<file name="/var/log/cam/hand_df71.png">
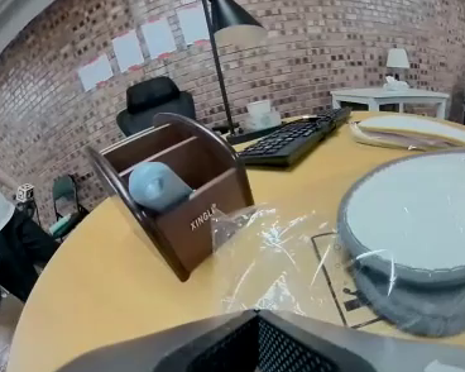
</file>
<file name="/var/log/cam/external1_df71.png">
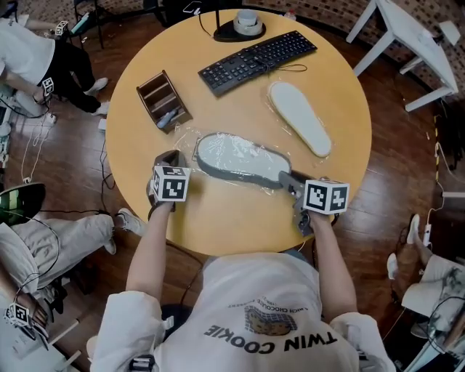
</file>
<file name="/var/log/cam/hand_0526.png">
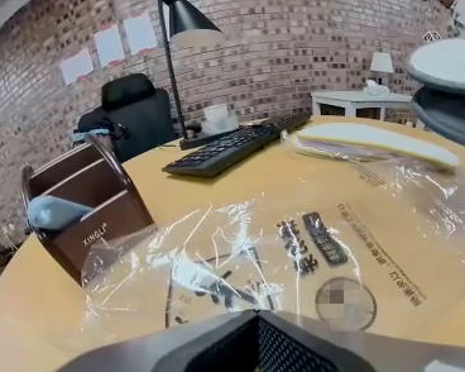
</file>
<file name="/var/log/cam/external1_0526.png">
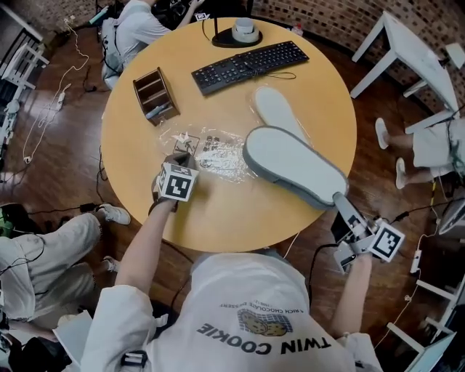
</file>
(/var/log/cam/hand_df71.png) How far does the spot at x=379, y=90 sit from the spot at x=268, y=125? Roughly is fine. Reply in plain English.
approx 1.34m
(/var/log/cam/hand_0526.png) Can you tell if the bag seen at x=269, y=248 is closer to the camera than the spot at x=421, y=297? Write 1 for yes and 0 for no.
0
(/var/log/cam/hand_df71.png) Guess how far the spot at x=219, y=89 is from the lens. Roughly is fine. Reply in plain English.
1.50m.
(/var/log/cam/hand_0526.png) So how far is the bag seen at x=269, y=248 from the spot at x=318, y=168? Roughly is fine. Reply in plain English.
About 0.16m.
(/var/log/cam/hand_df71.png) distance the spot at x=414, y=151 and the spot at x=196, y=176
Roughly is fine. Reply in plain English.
Around 0.33m.
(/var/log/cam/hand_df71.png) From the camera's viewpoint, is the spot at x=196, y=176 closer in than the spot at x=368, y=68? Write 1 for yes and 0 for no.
1
